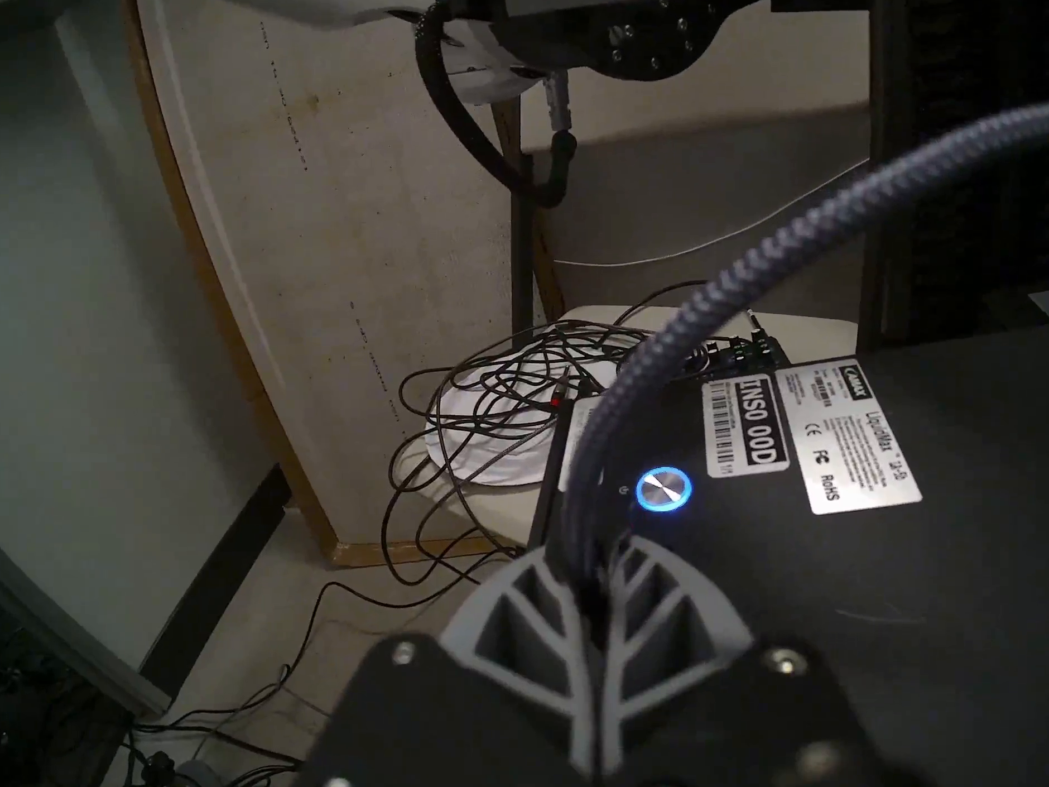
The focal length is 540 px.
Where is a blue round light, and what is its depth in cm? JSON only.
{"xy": [665, 487], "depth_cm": 17.2}
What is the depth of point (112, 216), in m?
0.946
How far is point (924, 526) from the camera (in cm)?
13.5
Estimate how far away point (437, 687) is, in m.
0.070
